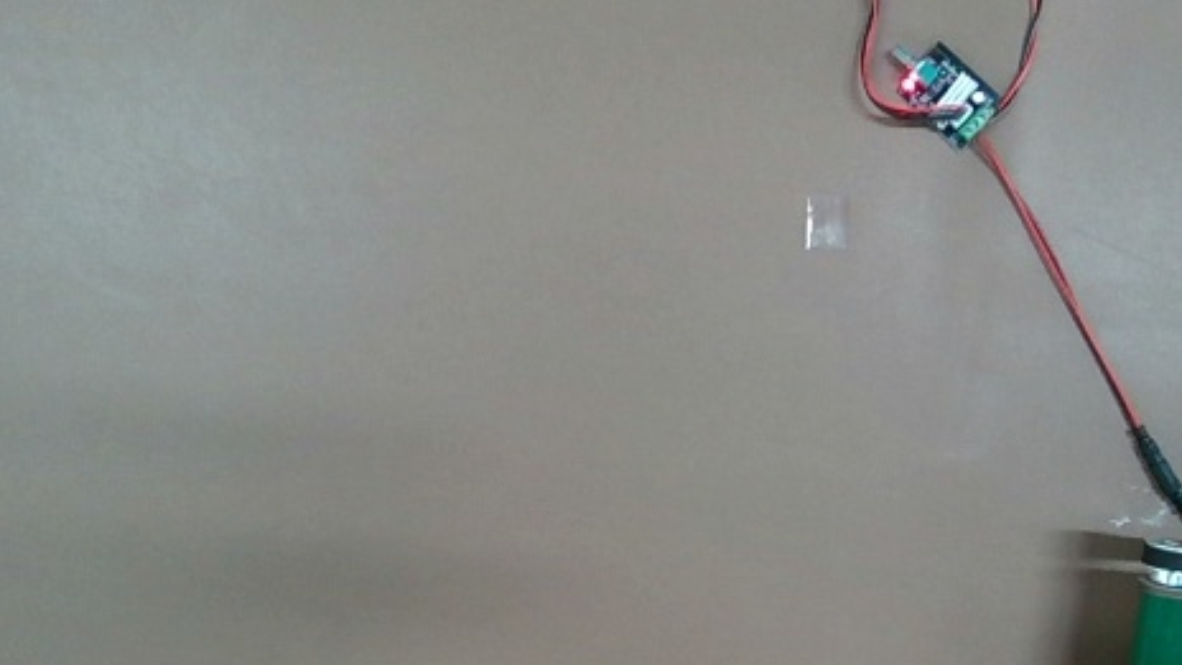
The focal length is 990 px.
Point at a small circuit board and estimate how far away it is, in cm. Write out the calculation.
Location: (938, 77)
Edges: (903, 51), (983, 126)
Size in the image = √((983 − 903)² + (126 − 51)²) = 110 px
Actual size ≈ 6.1 cm
Depth = focal length × actual size ÷ size in the image = 990 × 6.1 ÷ 110 = 54.9 cm
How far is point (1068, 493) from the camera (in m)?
0.58
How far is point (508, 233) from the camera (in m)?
0.55
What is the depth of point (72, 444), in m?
0.56
